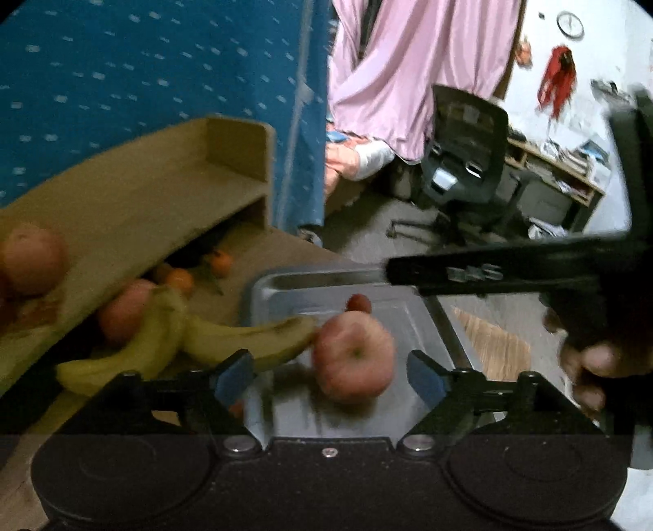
Were the wrist camera rolled upside down about its lens axis, would the orange fruit seen at (178, 279) show up to the right or left of the small red tomato seen at (359, 303)?

right

If a divider is placed between the orange fruit seen at (178, 279) and the red apple seen at (352, 349), on which side of it in the image does the orange fruit seen at (178, 279) end up, right or left?

left

